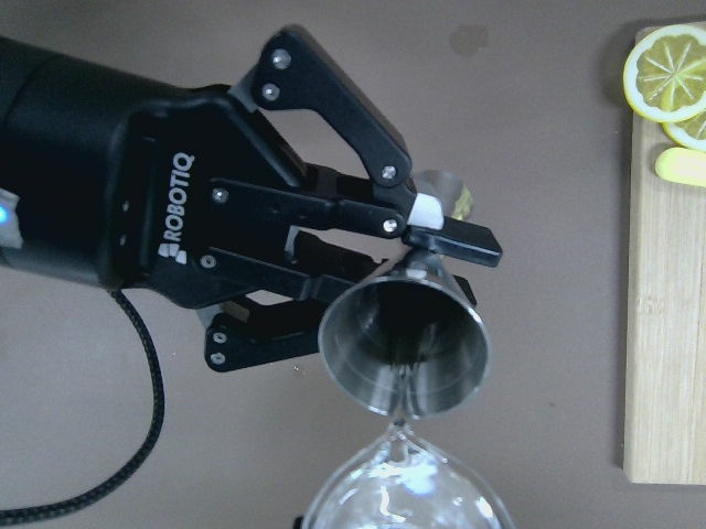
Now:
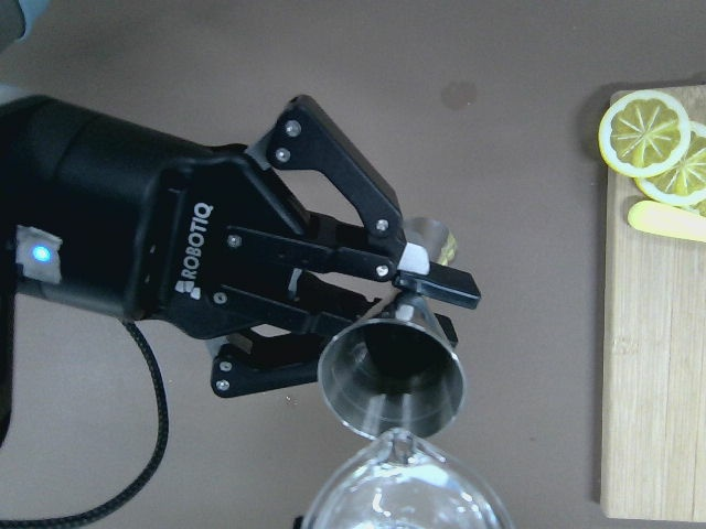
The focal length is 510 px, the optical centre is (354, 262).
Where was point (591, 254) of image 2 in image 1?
[615, 208]
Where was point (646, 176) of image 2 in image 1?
[676, 121]
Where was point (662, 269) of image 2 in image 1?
[692, 222]
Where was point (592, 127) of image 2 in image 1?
[616, 69]
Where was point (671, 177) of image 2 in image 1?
[702, 121]
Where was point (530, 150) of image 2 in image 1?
[547, 97]
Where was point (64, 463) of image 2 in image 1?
[70, 440]
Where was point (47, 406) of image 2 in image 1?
[50, 383]
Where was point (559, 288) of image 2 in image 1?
[580, 245]
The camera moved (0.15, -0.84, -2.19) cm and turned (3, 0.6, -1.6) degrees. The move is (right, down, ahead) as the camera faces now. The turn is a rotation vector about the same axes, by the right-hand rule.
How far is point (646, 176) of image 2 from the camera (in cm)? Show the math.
Match in image 1: (676, 121)
Lens distortion: small
With the camera's turn undone = (676, 121) rotated by (-3, -0.6, 1.6) degrees = (668, 159)
Disparity in x = 668 - 646 = 22 px
Pixels from centre = 668 - 354 = 314 px
Depth = (focal length * move right - pixels from centre * move ahead) / disparity = (510 * 0.15 - 314 * (-2.19)) / 22 = (76.5 - (-687.66)) / 22 = 764.16 / 22 = 34.7 cm
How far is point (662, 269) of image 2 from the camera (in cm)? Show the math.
Match in image 1: (692, 222)
Lens distortion: small
With the camera's turn undone = (692, 222) rotated by (-3, -0.6, 1.6) degrees = (684, 258)
Disparity in x = 684 - 662 = 22 px
Pixels from centre = 684 - 354 = 330 px
Depth = (focal length * move right - pixels from centre * move ahead) / disparity = (510 * 0.15 - 330 * (-2.19)) / 22 = (76.5 - (-722.7)) / 22 = 799.2 / 22 = 36.3 cm
